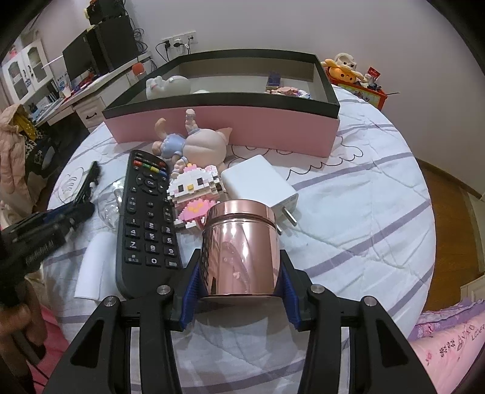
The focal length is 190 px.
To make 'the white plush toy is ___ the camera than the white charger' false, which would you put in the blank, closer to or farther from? closer to
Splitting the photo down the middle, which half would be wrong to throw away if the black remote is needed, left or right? left
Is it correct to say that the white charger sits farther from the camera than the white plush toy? no
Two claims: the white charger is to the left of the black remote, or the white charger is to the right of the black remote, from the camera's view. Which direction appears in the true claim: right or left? right
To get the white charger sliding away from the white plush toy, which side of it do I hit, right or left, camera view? left
